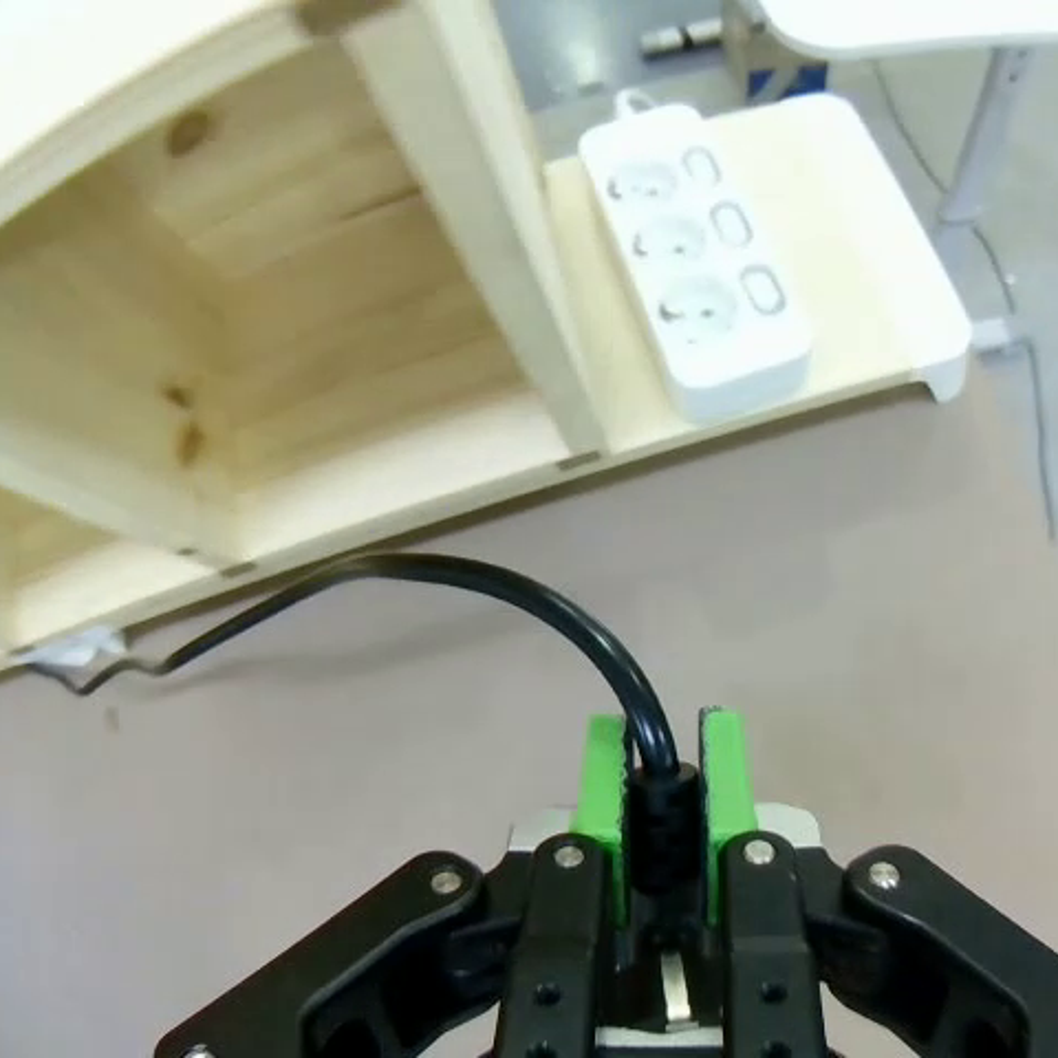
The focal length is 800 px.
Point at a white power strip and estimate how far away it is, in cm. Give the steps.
Pixel: (704, 274)
Edge pixels: (628, 278), (752, 231)
Size in the image = sqrt((752 - 628)**2 + (278 - 231)**2) = 133 px
Actual size ~ 6.6 cm
Depth = focal length * actual size / size in the image = 800 * 6.6 / 133 = 39.7 cm
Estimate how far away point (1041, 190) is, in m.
1.45
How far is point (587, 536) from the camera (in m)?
0.43
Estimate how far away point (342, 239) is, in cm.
41.2
